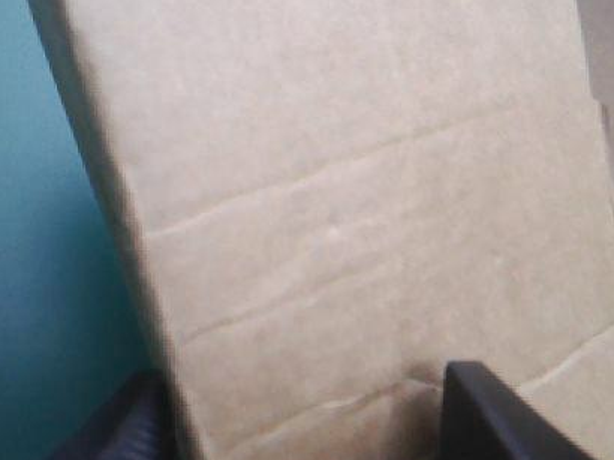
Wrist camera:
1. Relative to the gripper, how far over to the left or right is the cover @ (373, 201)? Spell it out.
Eleven millimetres right
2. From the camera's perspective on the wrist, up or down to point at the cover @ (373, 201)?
Up
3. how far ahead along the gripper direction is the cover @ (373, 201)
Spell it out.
Fifteen millimetres
